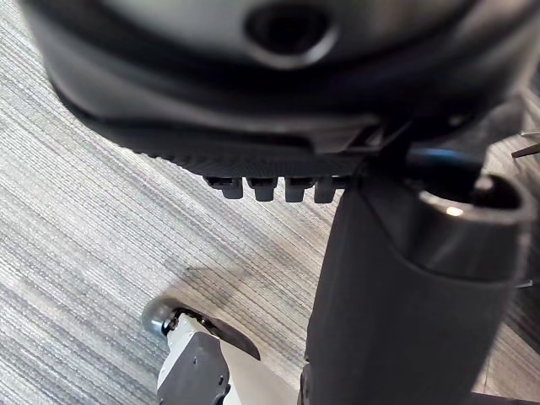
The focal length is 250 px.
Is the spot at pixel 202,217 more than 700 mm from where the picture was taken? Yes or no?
no

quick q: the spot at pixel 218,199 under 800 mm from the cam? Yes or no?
yes

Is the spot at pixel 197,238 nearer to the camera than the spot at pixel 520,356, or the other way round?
the spot at pixel 197,238

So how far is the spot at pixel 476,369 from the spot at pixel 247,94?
65 mm

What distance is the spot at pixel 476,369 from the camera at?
46 mm

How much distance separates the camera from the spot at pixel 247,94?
43 mm

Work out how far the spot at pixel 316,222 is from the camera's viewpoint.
504 mm

